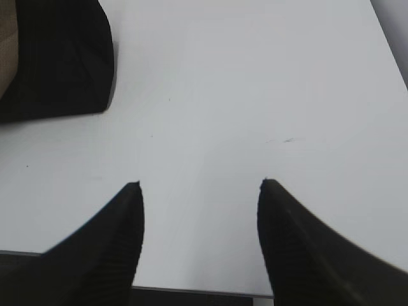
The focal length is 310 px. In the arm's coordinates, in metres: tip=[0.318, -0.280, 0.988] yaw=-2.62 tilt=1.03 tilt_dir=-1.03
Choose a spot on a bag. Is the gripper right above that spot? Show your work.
Bag: pixel (61, 57)
Spot straight below the gripper: (204, 296)
Error right in the picture ≈ -0.161 m
Error up in the picture ≈ 0.239 m
Picture right, in the arm's axes = (cos(yaw), sin(yaw)) = (cos(-2.62), sin(-2.62)) = (-0.867, -0.498)
Picture up, in the arm's axes = (-sin(yaw), cos(yaw)) = (0.498, -0.867)
Move = error right · picture right + error up · picture up = -0.161 · (-0.867, -0.498) + 0.239 · (0.498, -0.867) = (0.259, -0.127) m
New position = tip + move = (0.318, -0.280) + (0.259, -0.127) = (0.577, -0.407) m
Length of the move = √(0.259² + (-0.127)²) = 0.288 m
Lined up (within 0.02 m)? 0.288 ≥ 0.02, so no
